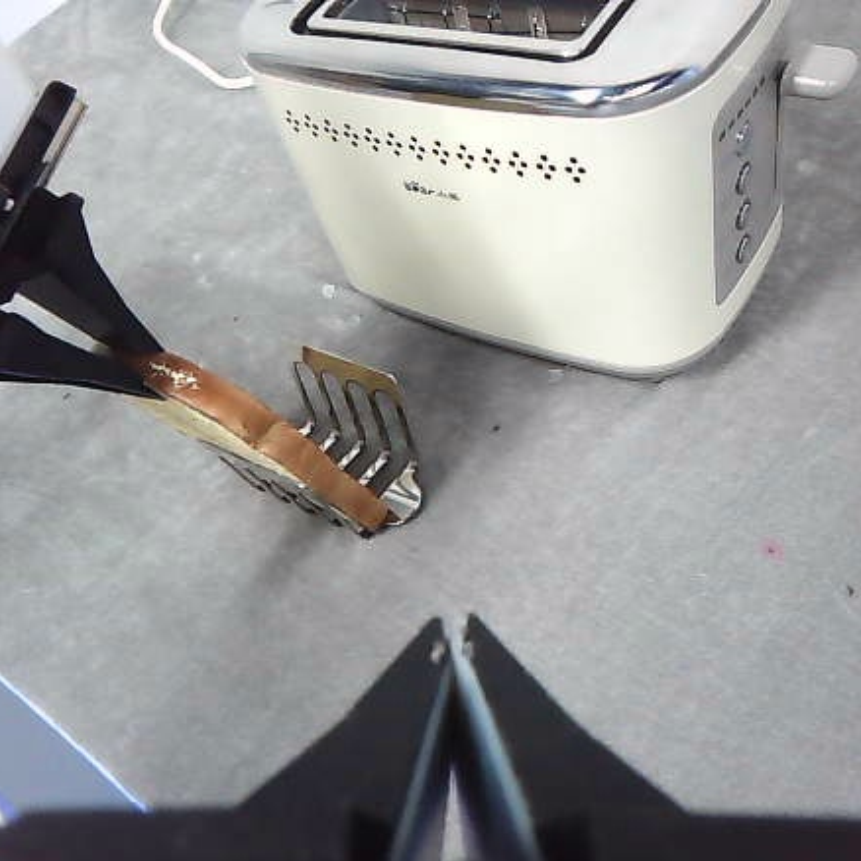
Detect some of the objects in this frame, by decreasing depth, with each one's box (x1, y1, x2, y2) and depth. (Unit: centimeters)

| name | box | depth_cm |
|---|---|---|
| metal toast rack | [216, 346, 423, 537] | 50.3 |
| cream toaster | [242, 0, 857, 375] | 36.5 |

